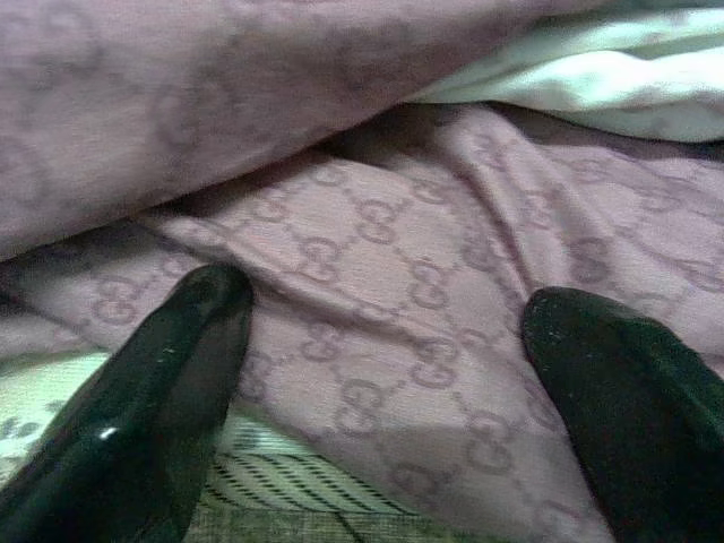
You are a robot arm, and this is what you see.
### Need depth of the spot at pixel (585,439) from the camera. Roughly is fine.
0.08 m

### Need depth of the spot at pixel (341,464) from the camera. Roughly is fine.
0.09 m

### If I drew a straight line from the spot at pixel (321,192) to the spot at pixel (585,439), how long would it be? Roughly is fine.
0.07 m

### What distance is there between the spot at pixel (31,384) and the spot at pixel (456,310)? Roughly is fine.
0.09 m

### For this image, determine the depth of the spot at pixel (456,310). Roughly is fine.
0.10 m

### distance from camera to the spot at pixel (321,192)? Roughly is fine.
0.10 m

